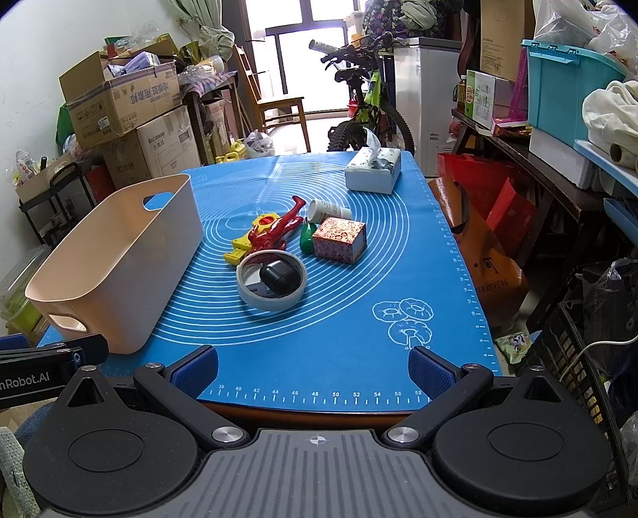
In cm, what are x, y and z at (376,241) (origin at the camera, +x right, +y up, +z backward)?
(8.7, 5.8, -43.1)

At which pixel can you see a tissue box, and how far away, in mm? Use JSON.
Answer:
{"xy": [374, 169], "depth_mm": 513}

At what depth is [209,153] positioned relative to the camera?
1435 millimetres

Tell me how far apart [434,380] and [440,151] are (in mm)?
1627

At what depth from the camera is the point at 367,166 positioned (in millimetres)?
518

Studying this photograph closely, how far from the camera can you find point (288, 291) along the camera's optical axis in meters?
0.355

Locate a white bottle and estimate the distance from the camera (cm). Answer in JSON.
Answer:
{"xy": [328, 210], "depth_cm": 42.9}

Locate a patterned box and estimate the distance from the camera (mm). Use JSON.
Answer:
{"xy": [340, 240], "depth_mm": 381}

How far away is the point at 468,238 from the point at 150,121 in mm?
1209

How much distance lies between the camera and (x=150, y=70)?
0.833 metres

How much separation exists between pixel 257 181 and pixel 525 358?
807 millimetres

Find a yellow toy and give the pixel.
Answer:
(245,247)

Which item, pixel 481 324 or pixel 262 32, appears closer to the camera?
pixel 481 324

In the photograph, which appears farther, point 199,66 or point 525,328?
point 199,66

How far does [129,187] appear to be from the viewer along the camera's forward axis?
452 mm

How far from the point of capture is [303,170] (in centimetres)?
66.6

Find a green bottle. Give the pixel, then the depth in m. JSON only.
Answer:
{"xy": [307, 241], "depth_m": 0.413}

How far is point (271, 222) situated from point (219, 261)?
0.101 meters

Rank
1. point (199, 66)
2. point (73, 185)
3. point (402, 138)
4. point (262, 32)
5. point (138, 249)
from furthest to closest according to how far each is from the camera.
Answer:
1. point (262, 32)
2. point (402, 138)
3. point (199, 66)
4. point (73, 185)
5. point (138, 249)

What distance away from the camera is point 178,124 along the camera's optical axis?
110.2cm

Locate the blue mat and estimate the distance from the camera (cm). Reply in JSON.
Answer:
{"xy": [339, 319], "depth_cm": 33.2}

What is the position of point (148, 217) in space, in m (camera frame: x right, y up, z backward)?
(-0.315, 0.119, -0.488)

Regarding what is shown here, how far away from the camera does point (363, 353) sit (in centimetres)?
29.6
